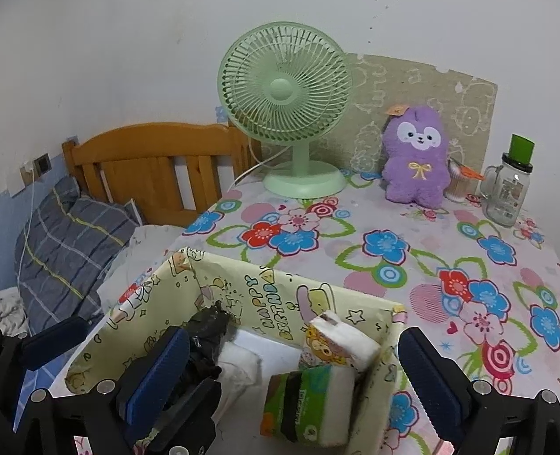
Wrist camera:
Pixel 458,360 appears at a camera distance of 21.3 centimetres.
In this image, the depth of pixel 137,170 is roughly 82.9 centimetres.
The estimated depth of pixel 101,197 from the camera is 99.1 centimetres.
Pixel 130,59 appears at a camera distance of 63.8 centimetres.
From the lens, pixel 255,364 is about 20.6 centimetres away.
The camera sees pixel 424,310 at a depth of 27.3 centimetres.
